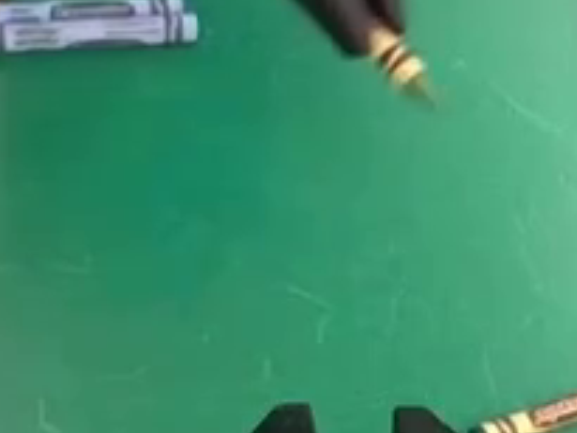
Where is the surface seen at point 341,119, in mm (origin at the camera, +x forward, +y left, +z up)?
(335, -19, 34)

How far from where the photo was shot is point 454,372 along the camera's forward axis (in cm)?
30.1

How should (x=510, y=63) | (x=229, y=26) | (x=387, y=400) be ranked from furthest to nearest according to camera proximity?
(x=510, y=63)
(x=229, y=26)
(x=387, y=400)

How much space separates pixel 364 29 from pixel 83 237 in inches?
4.24

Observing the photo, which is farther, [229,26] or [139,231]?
[229,26]

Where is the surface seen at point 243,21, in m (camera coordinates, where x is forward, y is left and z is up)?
(0.344, 0.016, 0.071)

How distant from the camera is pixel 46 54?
0.316 meters

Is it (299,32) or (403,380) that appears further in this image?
(299,32)

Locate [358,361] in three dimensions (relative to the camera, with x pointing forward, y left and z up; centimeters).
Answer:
(29.4, -2.3, -4.7)

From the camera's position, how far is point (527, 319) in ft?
1.042

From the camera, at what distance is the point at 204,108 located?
32.2 centimetres

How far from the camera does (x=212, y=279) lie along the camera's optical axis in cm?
29.4

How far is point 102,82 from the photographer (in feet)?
1.038

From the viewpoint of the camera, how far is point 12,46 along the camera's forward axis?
30.9 cm

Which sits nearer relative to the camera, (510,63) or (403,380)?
(403,380)

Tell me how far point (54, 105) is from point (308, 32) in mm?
100

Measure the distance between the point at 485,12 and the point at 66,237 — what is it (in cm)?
19.5

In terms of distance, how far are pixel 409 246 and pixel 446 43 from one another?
3.61 inches

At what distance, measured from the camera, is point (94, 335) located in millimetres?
275

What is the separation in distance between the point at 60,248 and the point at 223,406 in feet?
0.231

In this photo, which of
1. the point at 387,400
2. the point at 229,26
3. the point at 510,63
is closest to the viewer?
the point at 387,400

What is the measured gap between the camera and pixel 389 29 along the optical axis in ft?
0.856

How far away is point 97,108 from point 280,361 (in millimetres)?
105
